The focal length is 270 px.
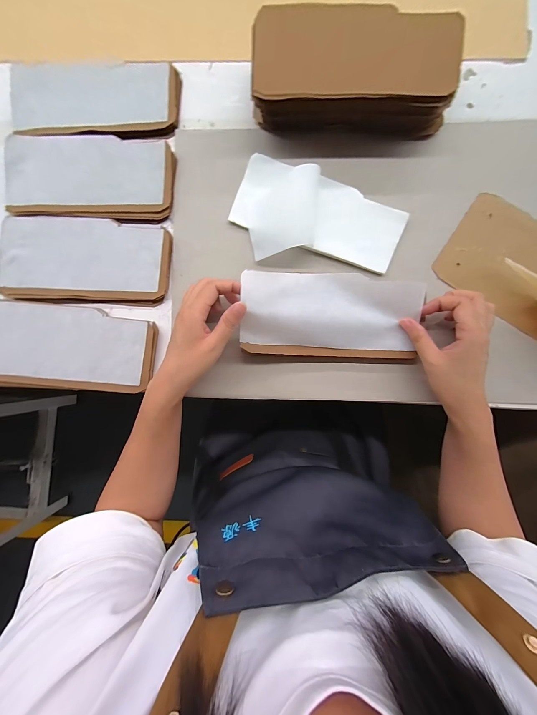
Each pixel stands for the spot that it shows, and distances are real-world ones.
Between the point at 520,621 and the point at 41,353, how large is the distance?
0.548 meters

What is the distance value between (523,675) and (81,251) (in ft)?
1.896

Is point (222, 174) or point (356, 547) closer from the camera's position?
point (356, 547)

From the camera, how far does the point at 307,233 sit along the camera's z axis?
0.338 m

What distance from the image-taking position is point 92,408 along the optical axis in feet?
3.574

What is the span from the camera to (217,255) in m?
0.362

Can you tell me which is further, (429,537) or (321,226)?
(321,226)

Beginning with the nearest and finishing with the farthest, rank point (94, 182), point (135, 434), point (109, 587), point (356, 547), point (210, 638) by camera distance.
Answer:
point (210, 638)
point (109, 587)
point (356, 547)
point (135, 434)
point (94, 182)

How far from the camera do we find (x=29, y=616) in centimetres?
20.4

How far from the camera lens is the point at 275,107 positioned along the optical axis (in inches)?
12.75

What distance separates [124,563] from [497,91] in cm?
69.2

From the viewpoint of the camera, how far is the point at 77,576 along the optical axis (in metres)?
0.230

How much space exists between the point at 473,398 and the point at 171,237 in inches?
16.13

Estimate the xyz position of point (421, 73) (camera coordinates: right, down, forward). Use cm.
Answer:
(17.1, -31.7, 30.1)

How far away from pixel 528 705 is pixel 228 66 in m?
0.691

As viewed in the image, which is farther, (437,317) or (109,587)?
(437,317)

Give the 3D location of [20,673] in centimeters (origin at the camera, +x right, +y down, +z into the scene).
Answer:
(-15.5, 19.8, 16.9)

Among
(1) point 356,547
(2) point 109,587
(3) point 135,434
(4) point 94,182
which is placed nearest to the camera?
(2) point 109,587

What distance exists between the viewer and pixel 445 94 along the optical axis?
29.6 centimetres

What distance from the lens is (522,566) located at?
26.6 centimetres

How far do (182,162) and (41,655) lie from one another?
499 millimetres

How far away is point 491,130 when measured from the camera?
0.349m

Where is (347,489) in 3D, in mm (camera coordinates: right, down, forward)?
(100, 167, 342)
